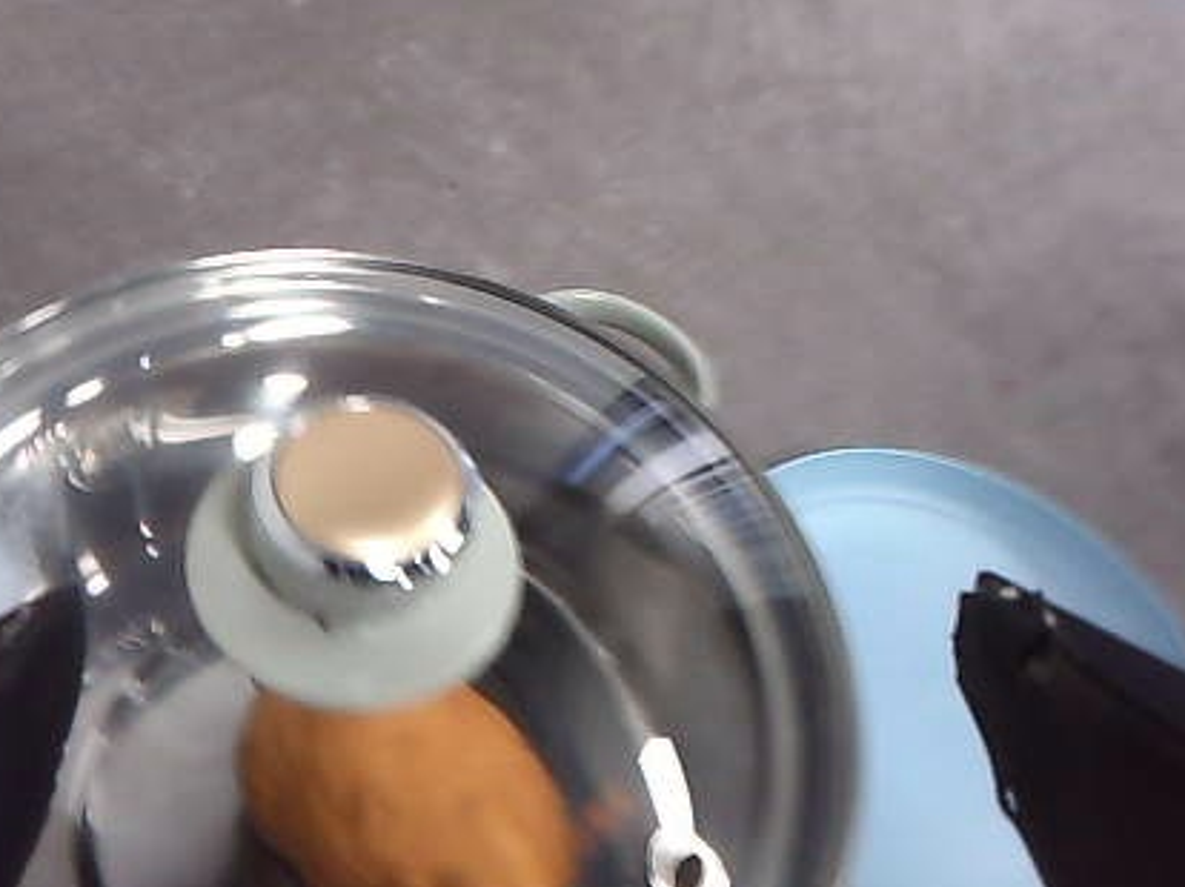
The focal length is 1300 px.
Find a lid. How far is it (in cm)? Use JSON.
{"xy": [339, 487], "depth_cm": 26.3}
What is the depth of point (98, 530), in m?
0.348
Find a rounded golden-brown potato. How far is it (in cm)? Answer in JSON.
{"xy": [422, 822], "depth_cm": 31.2}
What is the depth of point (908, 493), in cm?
53.0
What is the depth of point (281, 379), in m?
0.373
